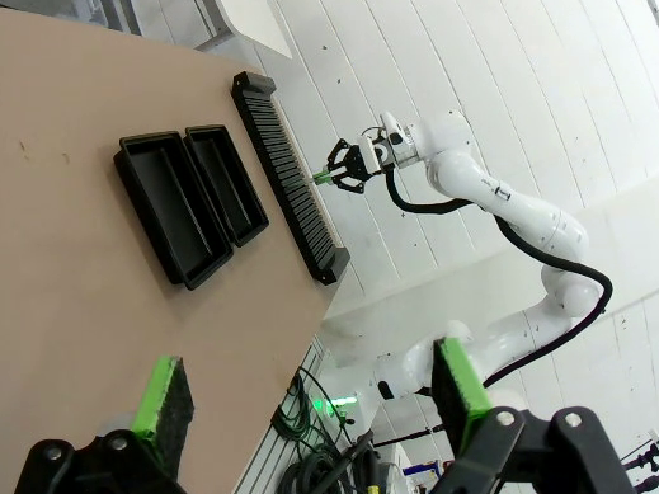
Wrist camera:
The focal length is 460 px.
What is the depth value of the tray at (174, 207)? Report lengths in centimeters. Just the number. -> 57.3
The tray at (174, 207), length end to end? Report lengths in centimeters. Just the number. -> 19.0
